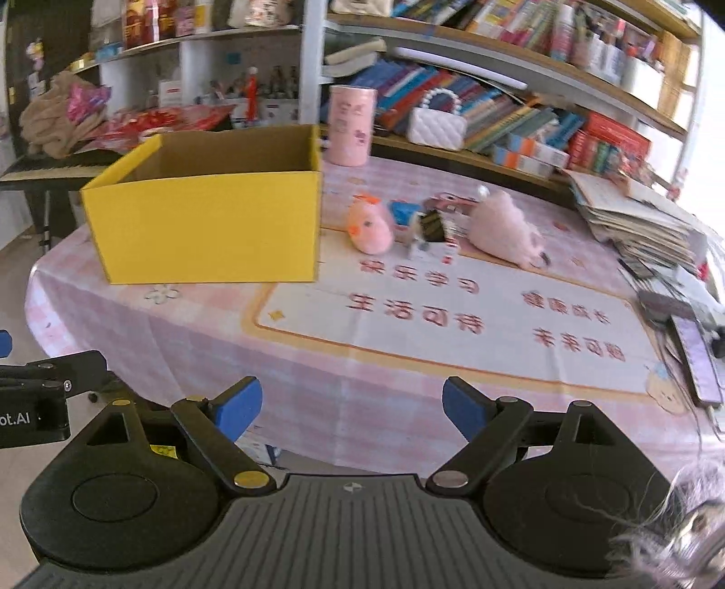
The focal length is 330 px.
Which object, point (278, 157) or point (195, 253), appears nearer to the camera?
point (195, 253)

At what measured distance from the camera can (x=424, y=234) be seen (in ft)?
1.226

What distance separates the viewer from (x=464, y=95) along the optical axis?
0.649 meters

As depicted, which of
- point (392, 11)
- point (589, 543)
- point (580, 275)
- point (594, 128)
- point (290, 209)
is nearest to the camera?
point (589, 543)

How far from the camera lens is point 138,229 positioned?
276 millimetres

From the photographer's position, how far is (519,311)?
13.53 inches

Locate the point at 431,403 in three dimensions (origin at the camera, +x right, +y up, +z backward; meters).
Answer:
(0.065, -0.082, -0.257)

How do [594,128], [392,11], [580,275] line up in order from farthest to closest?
[594,128], [392,11], [580,275]

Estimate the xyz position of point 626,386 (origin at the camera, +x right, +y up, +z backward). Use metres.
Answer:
(0.300, -0.093, -0.266)

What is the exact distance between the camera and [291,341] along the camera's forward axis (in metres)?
0.285

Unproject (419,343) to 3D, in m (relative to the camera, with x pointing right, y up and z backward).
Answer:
(0.062, -0.038, -0.297)

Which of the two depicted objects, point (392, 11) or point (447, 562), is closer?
point (447, 562)

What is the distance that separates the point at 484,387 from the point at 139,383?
1.388ft

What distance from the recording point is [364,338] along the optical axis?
0.971ft

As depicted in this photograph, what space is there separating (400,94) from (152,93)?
916 mm

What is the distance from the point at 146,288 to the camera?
31.4cm

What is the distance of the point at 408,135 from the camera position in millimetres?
689

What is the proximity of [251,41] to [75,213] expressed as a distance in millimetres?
1092

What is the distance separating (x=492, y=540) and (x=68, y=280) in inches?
18.17

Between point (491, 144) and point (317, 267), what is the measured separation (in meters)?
0.618

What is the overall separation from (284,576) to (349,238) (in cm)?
40.3

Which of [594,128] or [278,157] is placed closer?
[278,157]

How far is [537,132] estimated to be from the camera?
2.125ft
